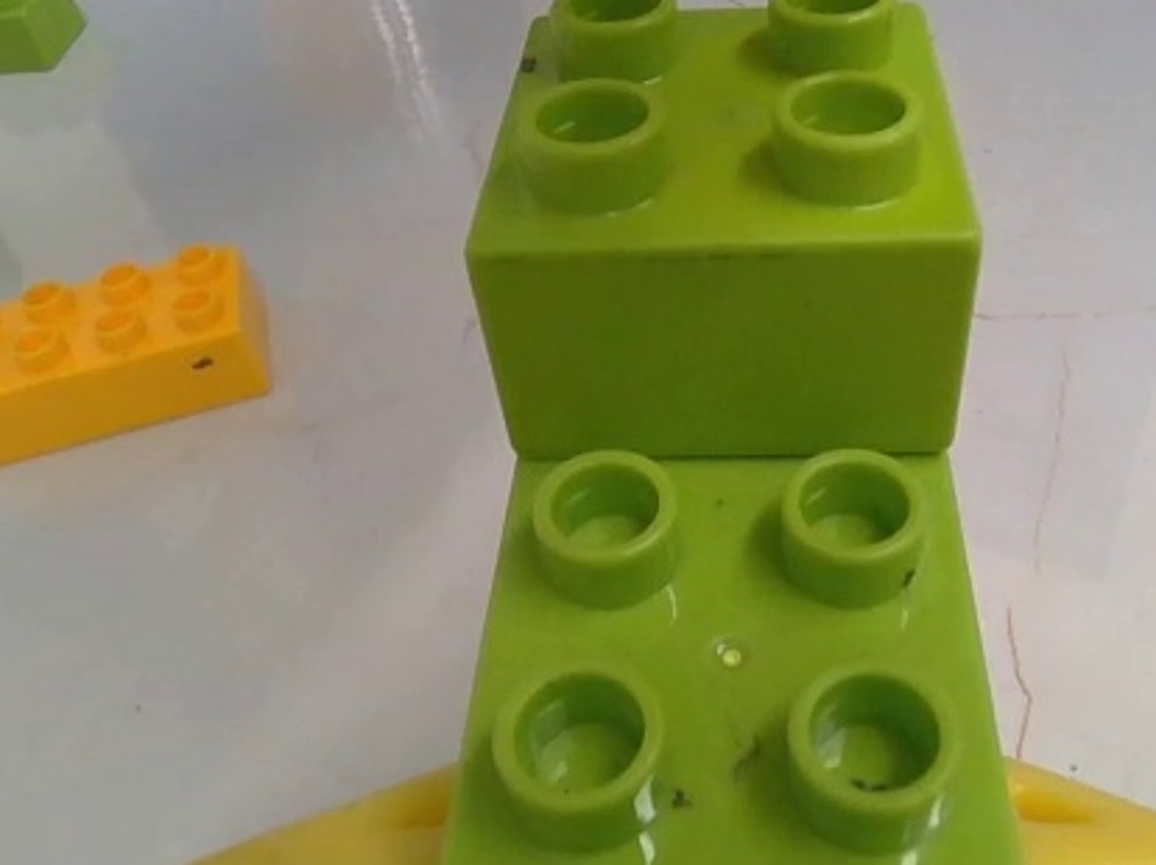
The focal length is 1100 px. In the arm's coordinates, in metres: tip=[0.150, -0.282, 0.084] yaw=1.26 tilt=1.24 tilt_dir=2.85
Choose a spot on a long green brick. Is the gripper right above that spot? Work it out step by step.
Long green brick: at (730, 863)
Spot straight below the gripper: (734, 816)
Error right in the picture ≈ 0.002 m
Error up in the picture ≈ -0.018 m
Picture right, in the arm's axes = (cos(yaw), sin(yaw)) = (cos(1.26), sin(1.26)) = (0.306, 0.952)
Picture up, in the arm's axes = (-sin(yaw), cos(yaw)) = (-0.952, 0.306)
Move = error right × picture right + error up × picture up = 0.002 × (0.306, 0.952) + (-0.018) × (-0.952, 0.306) = (0.018, -0.004) m
New position = tip + move = (0.150, -0.282) + (0.018, -0.004) = (0.168, -0.286) m
Length of the move = √(0.018² + (-0.004)²) = 0.018 m
Lined up (within 0.02 m)? 0.018 < 0.02, so yes
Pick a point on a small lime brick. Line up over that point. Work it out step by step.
Small lime brick: at (9, 20)
Spot straight below the gripper: (734, 816)
Error right in the picture ≈ -0.228 m
Error up in the picture ≈ 0.286 m
Picture right, in the arm's axes = (cos(yaw), sin(yaw)) = (cos(1.26), sin(1.26)) = (0.306, 0.952)
Picture up, in the arm's axes = (-sin(yaw), cos(yaw)) = (-0.952, 0.306)
Move = error right × picture right + error up × picture up = -0.228 × (0.306, 0.952) + 0.286 × (-0.952, 0.306) = (-0.342, -0.130) m
New position = tip + move = (0.150, -0.282) + (-0.342, -0.130) = (-0.192, -0.412) m
Length of the move = √((-0.342)² + (-0.130)²) = 0.366 m
Lined up already (within 0.02 m)? 0.366 ≥ 0.02, so no
